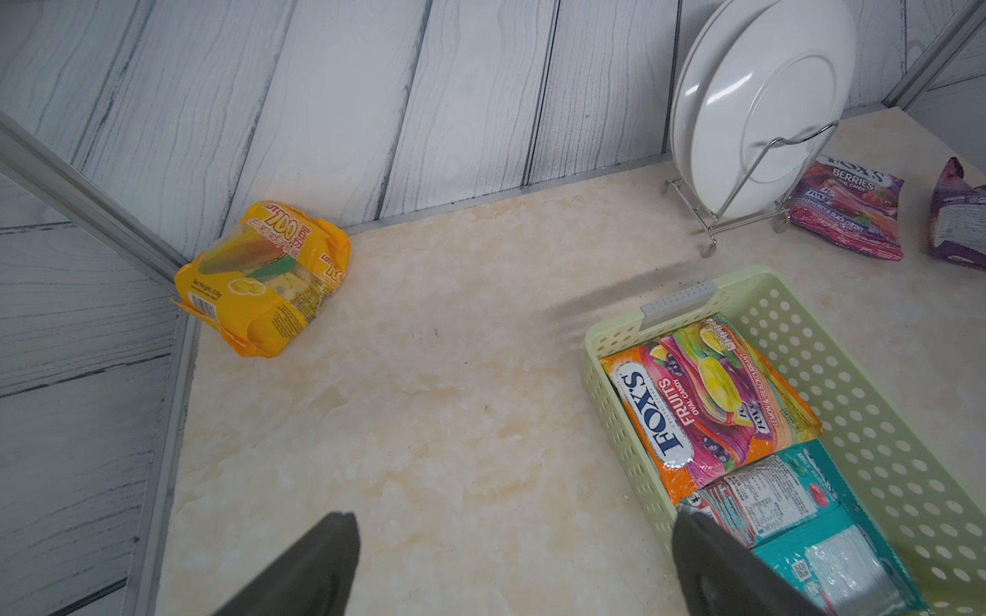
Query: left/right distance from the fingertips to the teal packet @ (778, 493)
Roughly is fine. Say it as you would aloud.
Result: Right two hundred thirty-three millimetres.
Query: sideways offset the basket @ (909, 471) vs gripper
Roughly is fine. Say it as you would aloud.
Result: Right three hundred twelve millimetres.
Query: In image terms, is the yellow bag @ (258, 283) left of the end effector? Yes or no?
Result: Yes.
